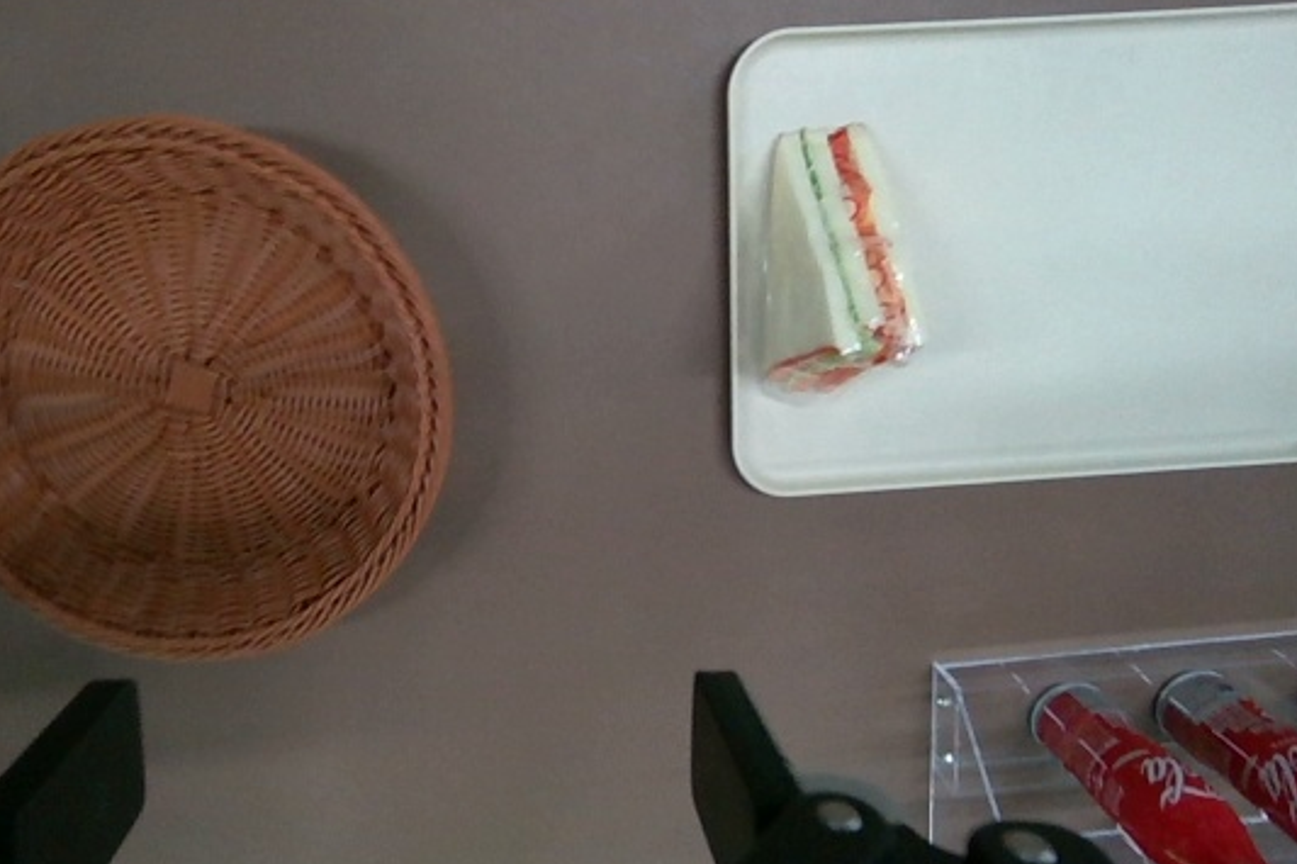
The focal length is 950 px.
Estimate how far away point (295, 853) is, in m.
0.620
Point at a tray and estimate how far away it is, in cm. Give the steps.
Location: (1101, 174)
Edge pixels: (1013, 21), (1035, 478)
Size in the image = √((1035 − 1013)² + (478 − 21)²) = 458 px
Real size ≈ 26.8 cm
Distance from the camera = focal length × real size / size in the image = 950 × 26.8 / 458 = 55.6 cm
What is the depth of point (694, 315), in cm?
55.1
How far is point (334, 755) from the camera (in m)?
0.606
